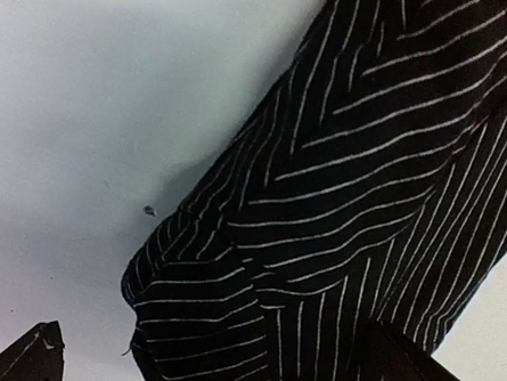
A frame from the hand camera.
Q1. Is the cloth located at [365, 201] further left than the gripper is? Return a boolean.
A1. false

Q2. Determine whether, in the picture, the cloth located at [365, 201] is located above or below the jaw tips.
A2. above

